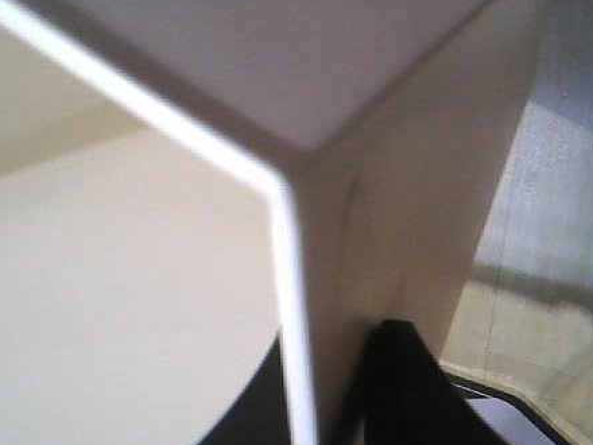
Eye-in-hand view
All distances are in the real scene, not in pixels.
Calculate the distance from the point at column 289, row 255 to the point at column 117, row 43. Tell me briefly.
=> Roughly 4 cm.
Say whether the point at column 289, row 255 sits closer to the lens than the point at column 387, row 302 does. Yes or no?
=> yes
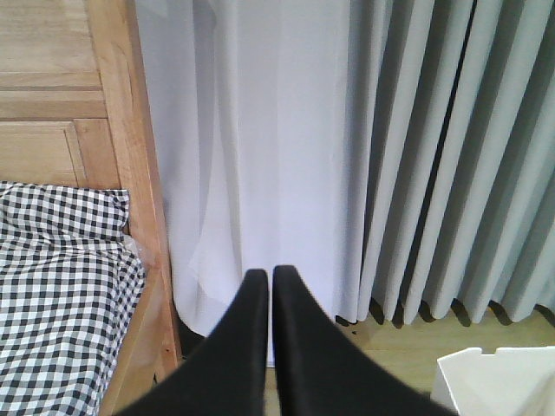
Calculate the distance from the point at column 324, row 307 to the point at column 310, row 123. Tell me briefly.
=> Roughly 47 cm.
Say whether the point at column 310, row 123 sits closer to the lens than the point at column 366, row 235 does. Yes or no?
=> yes
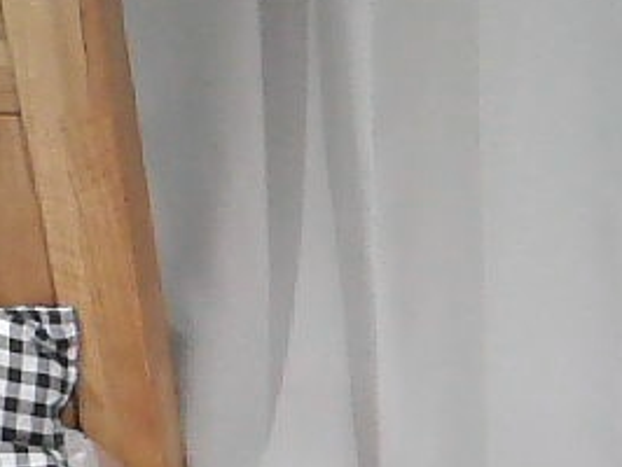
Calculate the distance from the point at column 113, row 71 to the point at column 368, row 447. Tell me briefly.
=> Roughly 37 cm.
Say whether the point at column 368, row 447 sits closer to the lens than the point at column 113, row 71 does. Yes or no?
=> no
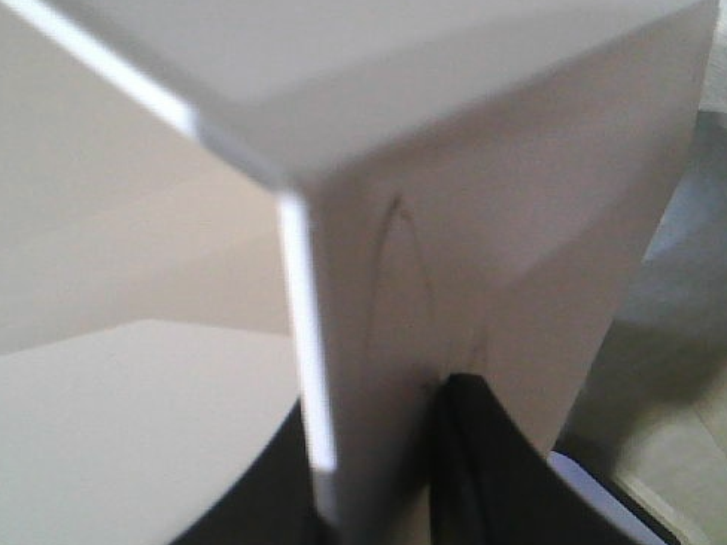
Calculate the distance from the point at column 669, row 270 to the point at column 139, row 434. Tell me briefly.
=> Roughly 54 cm.
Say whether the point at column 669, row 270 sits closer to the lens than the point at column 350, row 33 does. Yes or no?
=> no
